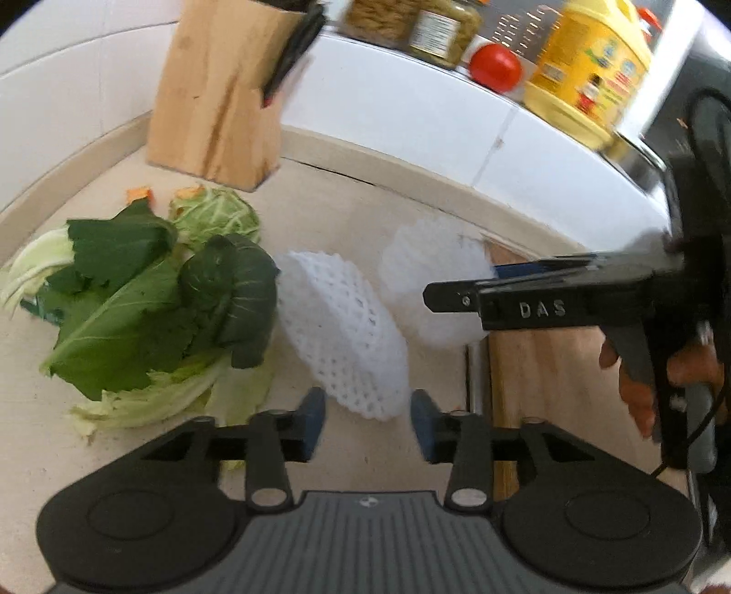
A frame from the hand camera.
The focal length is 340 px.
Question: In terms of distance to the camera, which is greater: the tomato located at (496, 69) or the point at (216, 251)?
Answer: the tomato located at (496, 69)

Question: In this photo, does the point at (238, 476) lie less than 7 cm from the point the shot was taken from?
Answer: nope

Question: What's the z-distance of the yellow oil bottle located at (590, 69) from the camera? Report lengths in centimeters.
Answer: about 23.6 cm

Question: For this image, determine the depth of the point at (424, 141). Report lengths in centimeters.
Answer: about 36.0 cm

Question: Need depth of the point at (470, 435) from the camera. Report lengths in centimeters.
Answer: about 9.0 cm

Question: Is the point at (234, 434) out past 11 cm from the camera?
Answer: nope

